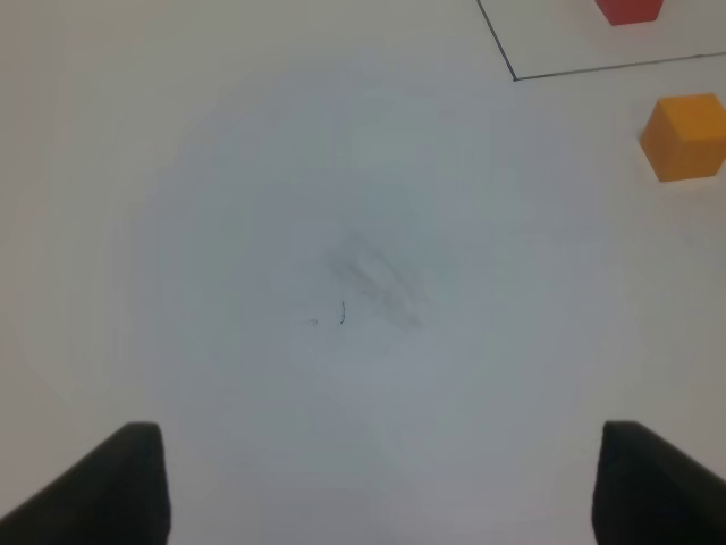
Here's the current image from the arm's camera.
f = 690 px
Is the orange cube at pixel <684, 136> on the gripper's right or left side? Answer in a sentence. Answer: In this image, the orange cube at pixel <684, 136> sits on the gripper's right.
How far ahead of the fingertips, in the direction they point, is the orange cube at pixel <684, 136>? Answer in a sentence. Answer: Along the gripper's pointing direction, the orange cube at pixel <684, 136> lies ahead of the fingertips by 33.8 cm.
